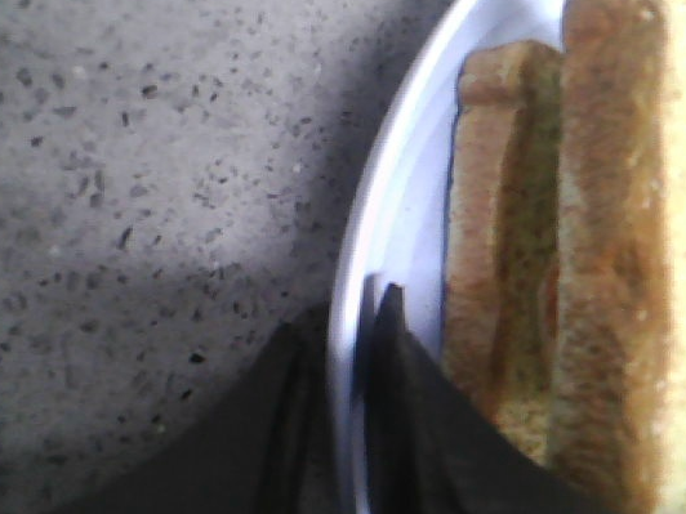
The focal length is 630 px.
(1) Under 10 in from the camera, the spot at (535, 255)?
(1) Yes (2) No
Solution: 1
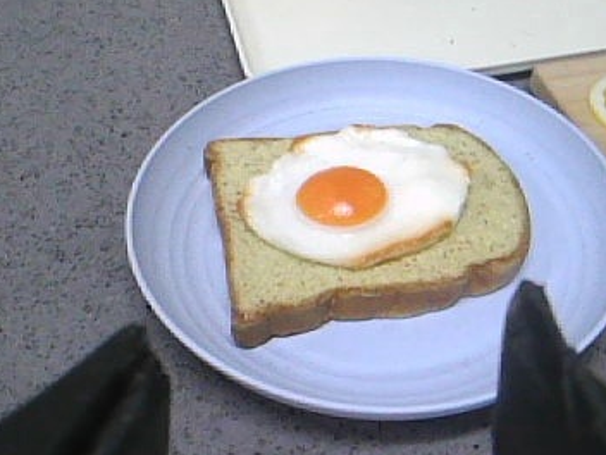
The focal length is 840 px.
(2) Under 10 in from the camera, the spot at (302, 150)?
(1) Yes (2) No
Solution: 2
